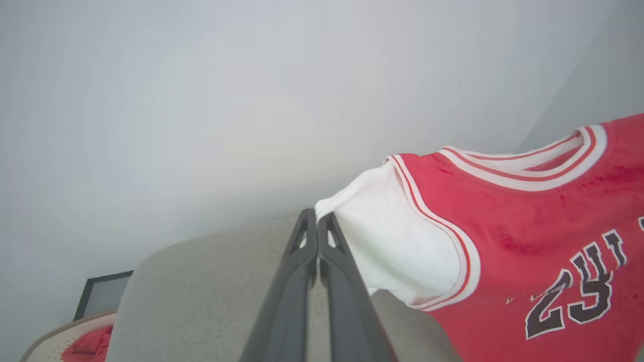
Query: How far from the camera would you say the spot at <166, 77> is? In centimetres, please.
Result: About 35.3 centimetres.
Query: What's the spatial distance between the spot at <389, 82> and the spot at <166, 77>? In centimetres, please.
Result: About 35.0 centimetres.
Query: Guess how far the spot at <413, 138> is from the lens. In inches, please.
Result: About 21.0 inches.
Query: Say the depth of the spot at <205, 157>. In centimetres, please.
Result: About 47.5 centimetres.
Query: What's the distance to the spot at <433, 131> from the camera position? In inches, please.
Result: About 20.9 inches.
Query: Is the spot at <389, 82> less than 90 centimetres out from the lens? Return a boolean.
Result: True
